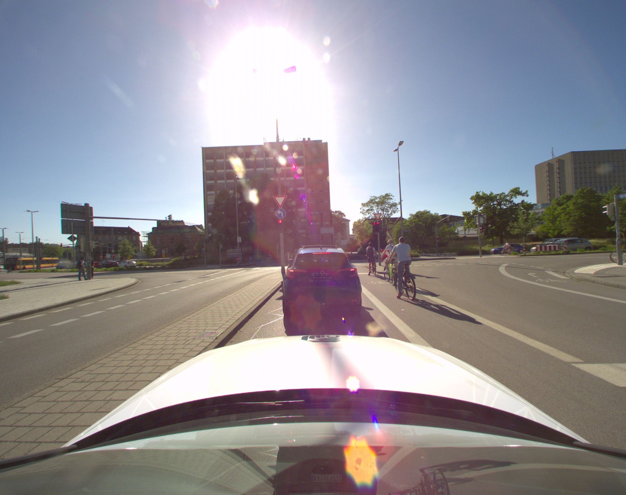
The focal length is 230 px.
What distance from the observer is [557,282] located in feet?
29.5

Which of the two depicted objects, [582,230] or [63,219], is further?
[582,230]

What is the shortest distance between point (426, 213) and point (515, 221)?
1434 centimetres

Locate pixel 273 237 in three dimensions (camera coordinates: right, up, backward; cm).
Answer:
(-954, 180, -5158)

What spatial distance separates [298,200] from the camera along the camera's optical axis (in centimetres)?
5656

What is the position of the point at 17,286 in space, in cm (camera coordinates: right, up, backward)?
(-2094, -274, -1635)

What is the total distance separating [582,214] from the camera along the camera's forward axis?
150ft

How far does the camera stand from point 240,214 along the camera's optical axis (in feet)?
167

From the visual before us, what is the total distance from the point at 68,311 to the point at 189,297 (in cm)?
323

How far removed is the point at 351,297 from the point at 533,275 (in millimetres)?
10717

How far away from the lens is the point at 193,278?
15.2 meters

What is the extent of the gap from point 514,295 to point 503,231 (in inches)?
1758

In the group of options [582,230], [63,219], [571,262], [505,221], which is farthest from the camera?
[582,230]

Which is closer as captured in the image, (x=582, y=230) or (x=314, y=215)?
(x=582, y=230)

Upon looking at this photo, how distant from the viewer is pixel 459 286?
8.70 m

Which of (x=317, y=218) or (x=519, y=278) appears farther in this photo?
(x=317, y=218)

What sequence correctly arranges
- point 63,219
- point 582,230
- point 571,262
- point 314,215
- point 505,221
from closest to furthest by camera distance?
point 571,262 < point 63,219 < point 505,221 < point 582,230 < point 314,215

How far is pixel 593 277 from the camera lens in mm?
9084

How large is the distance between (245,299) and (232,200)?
160 feet

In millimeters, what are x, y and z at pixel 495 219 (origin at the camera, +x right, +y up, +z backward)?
(33973, 4931, -44538)

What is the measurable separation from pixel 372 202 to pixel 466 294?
6343 centimetres

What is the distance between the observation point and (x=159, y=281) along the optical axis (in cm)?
1481

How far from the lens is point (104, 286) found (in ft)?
43.5
